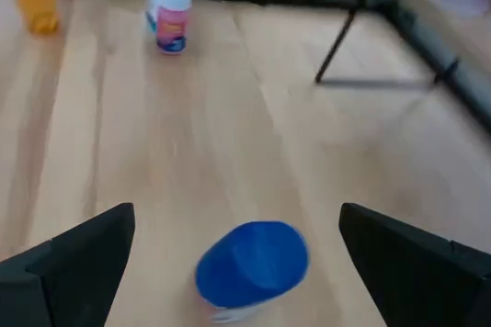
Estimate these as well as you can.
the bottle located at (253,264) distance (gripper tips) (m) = 0.053
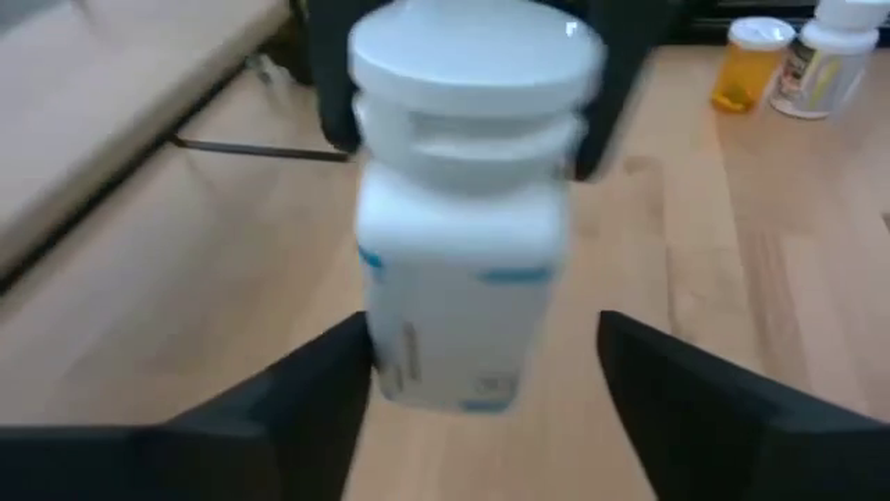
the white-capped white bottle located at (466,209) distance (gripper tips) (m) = 0.047
